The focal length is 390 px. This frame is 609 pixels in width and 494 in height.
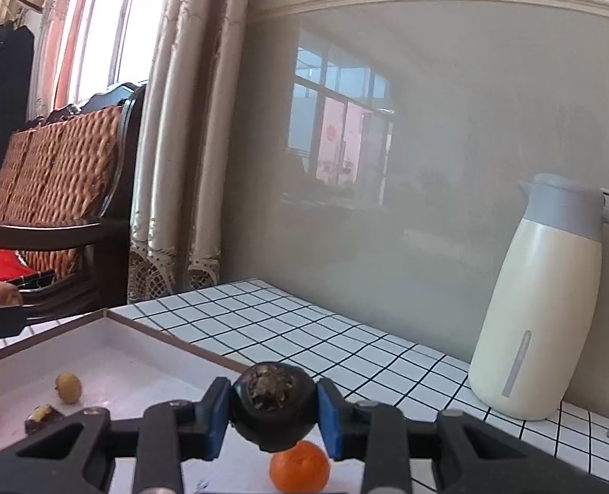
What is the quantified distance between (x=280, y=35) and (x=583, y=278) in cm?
67.5

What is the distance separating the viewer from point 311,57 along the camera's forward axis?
67.1 centimetres

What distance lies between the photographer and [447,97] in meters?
0.532

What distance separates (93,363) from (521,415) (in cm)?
48.4

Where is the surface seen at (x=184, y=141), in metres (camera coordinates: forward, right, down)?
(0.710, -0.226, -0.208)

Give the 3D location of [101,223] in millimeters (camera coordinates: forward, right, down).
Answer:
(774, -439, -62)

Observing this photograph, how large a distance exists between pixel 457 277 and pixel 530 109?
0.886 ft

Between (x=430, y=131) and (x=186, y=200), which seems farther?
(x=186, y=200)

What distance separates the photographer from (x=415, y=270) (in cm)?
57.9

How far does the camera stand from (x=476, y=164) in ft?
1.691

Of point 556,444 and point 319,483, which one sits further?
point 556,444

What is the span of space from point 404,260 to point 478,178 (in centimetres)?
17.1

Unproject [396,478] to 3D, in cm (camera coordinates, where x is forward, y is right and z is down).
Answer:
(6.0, 1.7, 4.1)

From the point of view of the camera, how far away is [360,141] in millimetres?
625

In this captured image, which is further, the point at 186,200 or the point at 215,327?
the point at 186,200

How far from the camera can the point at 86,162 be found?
89.0cm

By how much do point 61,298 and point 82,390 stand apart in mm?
566

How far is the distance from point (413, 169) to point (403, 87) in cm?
13.7

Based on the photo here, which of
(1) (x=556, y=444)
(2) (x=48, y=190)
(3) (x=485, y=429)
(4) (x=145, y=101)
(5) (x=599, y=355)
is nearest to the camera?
(3) (x=485, y=429)

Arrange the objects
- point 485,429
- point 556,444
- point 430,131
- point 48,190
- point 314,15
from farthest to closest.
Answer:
point 48,190 → point 314,15 → point 430,131 → point 556,444 → point 485,429

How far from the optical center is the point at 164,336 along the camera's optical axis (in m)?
0.367

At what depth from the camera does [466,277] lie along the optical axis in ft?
1.742

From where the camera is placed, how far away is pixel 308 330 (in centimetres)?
55.2
